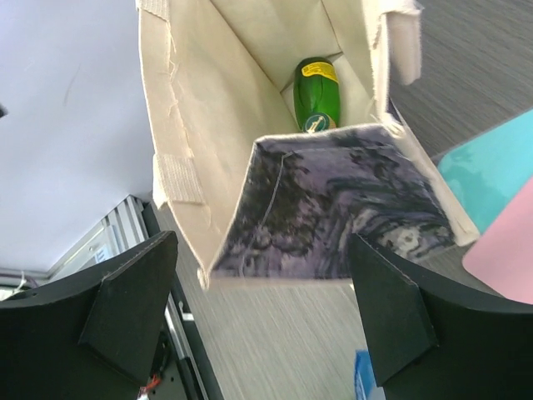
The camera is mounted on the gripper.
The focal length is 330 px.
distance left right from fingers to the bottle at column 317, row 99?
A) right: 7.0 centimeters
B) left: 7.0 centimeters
A) right: 7.0 centimeters
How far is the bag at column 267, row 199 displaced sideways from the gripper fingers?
right: 0.3 centimeters
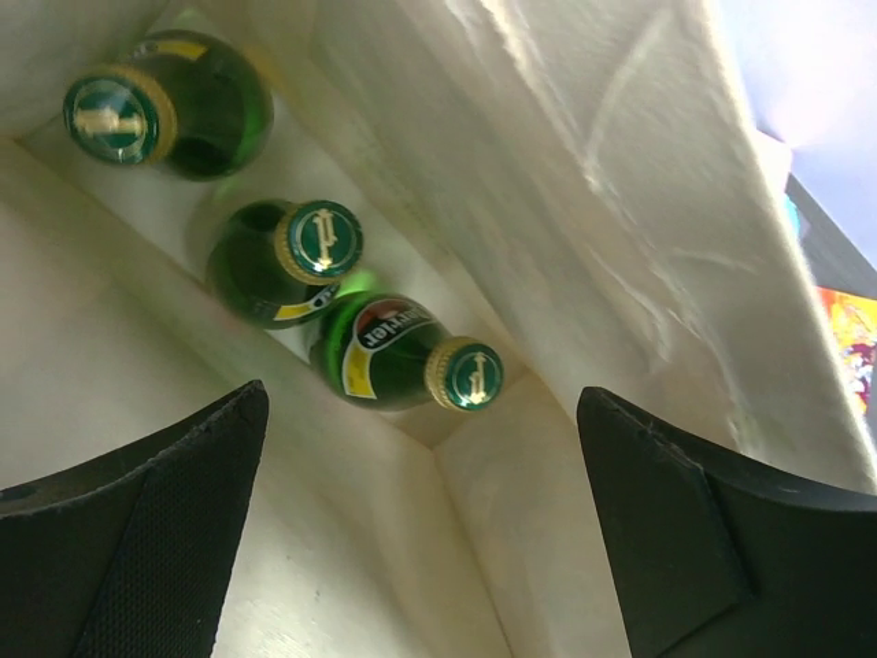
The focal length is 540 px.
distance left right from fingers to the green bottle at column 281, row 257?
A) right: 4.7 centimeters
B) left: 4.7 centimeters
B) left: 4.7 centimeters
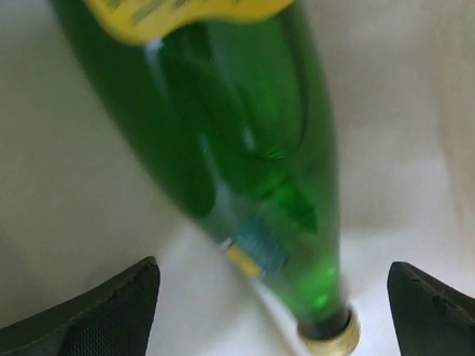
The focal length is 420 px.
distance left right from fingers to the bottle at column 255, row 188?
left: 0.6 centimeters
